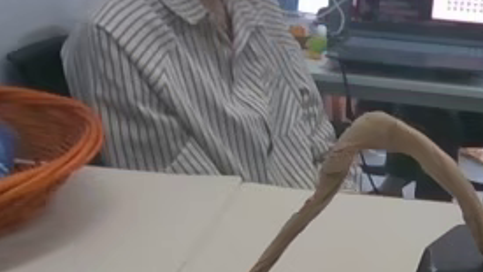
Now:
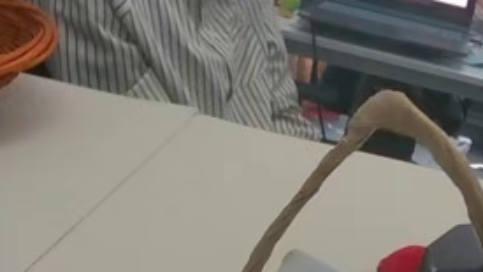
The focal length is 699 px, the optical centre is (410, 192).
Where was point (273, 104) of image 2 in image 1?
[313, 149]
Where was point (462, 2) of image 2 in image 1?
out of view
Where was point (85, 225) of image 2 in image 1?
out of view
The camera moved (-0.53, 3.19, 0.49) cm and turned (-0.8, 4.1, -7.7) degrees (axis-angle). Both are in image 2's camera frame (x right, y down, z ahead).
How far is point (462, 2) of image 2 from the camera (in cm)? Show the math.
In image 1: out of view, so can't triangulate
Depth by eye ≈ 141.3 cm
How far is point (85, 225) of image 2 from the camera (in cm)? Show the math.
In image 1: out of view, so can't triangulate
Depth by eye ≈ 51.7 cm
